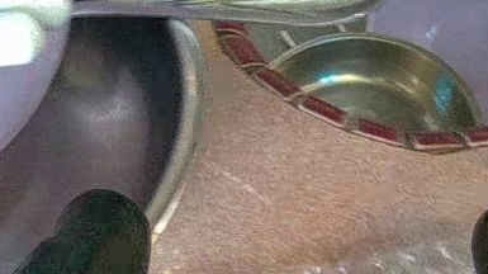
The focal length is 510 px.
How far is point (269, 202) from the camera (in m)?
0.17
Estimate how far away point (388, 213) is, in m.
0.17
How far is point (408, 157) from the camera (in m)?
0.18
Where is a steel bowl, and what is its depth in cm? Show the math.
Pixel: (382, 79)
Endpoints: (285, 54), (477, 106)
Size in the image = √((477 - 285)² + (106 - 54)²) = 199 px
Physical size ≈ 13.9 cm
Distance from the camera = focal length · physical size / size in the image = 510 · 13.9 / 199 = 35.6 cm
